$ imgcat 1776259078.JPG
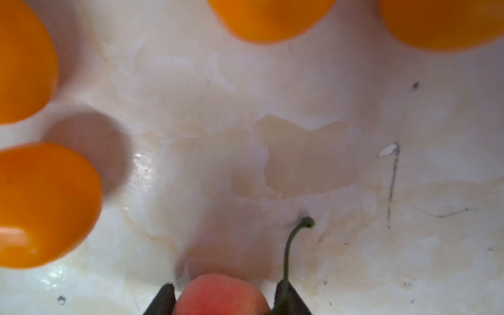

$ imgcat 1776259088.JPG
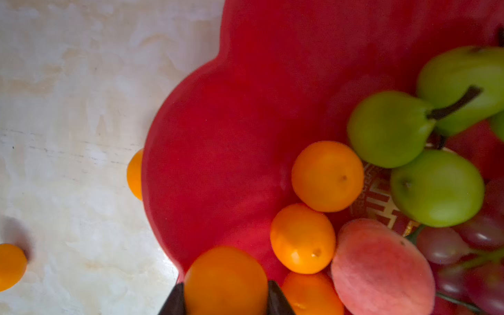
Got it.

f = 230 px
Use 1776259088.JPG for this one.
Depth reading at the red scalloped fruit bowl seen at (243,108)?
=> 105 millimetres
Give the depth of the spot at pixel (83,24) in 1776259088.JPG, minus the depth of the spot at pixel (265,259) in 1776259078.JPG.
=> 35 millimetres
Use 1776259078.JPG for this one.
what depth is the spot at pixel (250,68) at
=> 74 millimetres
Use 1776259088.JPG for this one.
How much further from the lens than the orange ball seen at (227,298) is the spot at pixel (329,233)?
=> 38 millimetres
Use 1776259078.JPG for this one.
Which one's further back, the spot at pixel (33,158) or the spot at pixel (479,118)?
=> the spot at pixel (479,118)
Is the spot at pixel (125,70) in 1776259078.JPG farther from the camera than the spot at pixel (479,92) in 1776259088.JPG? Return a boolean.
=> false
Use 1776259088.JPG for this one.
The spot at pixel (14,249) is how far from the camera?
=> 163 millimetres
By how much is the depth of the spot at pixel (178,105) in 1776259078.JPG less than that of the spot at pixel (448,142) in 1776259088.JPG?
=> 52 millimetres
